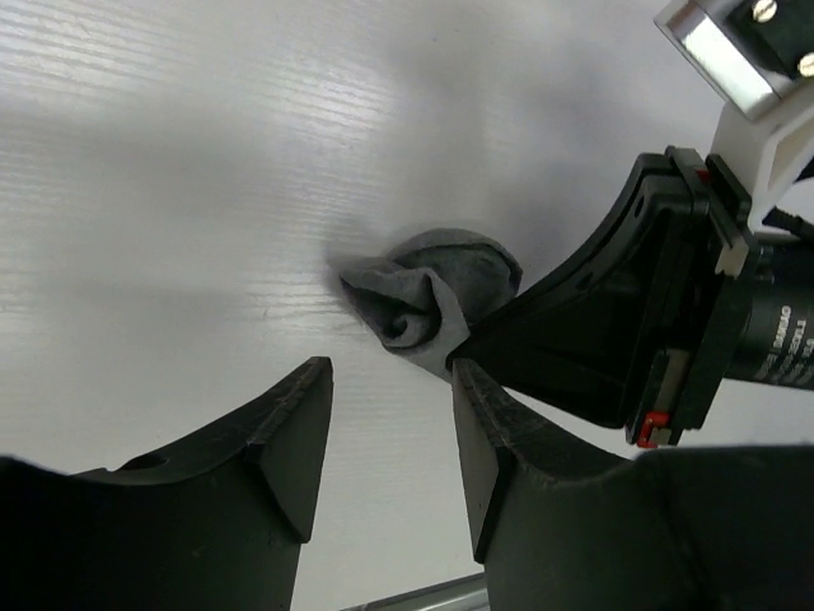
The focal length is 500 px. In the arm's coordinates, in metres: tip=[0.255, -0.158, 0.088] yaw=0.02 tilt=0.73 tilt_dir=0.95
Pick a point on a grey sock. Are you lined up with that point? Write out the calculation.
Grey sock: pixel (439, 283)
Going straight down, the gripper lands at: (309, 298)
Error right in the image: about 0.052 m
Error up in the image: about 0.005 m
Image right, in the arm's axes = (cos(yaw), sin(yaw)) = (cos(0.02), sin(0.02)) = (1.000, 0.020)
Image up, in the arm's axes = (-sin(yaw), cos(yaw)) = (-0.020, 1.000)
Move = error right * image right + error up * image up = 0.052 * (1.000, 0.020) + 0.005 * (-0.020, 1.000) = (0.052, 0.006) m
New position = tip + move = (0.255, -0.158) + (0.052, 0.006) = (0.307, -0.152) m
Distance to move = sqrt(0.052^2 + 0.006^2) = 0.052 m
Lined up (within 0.02 m)? 0.052 >= 0.02, so no
